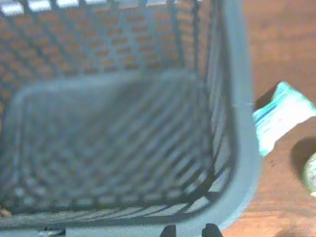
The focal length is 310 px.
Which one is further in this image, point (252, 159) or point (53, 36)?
point (53, 36)

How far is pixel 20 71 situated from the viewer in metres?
0.544

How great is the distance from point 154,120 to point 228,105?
28.0 centimetres

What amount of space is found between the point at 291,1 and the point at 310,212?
0.394 metres

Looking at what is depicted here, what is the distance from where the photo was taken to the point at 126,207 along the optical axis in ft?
1.632

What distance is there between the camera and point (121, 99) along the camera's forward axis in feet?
1.819

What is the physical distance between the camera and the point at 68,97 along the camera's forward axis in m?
0.576

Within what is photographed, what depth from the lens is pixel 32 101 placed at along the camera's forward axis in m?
0.589

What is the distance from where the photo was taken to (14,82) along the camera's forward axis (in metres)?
0.567

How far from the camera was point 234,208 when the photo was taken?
0.748ft

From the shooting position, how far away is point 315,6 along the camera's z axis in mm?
568

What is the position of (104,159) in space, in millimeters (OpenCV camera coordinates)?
(-87, 69, 528)

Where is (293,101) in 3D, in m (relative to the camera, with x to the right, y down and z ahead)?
(0.223, -0.028, 0.491)

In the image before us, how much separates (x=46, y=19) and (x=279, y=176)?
1.364 feet

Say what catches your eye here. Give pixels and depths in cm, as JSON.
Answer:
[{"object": "teal packet", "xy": [280, 114], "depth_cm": 48.5}]

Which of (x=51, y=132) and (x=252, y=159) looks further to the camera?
(x=51, y=132)

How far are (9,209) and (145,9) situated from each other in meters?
0.386

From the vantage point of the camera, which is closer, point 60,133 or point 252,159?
point 252,159
